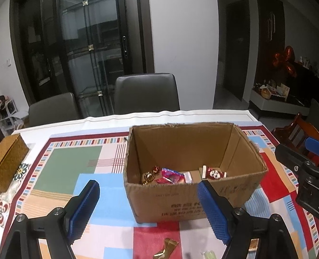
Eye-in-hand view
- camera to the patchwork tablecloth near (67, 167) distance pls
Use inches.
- 15.4 in.
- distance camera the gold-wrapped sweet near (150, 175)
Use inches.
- About 13.3 in.
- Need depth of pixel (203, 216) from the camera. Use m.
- About 0.251 m from the camera.
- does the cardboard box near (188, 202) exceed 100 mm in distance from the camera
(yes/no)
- yes
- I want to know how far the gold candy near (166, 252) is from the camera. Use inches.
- Approximately 7.9 in.
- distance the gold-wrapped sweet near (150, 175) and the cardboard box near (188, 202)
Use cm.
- That's roughly 14.8 cm.
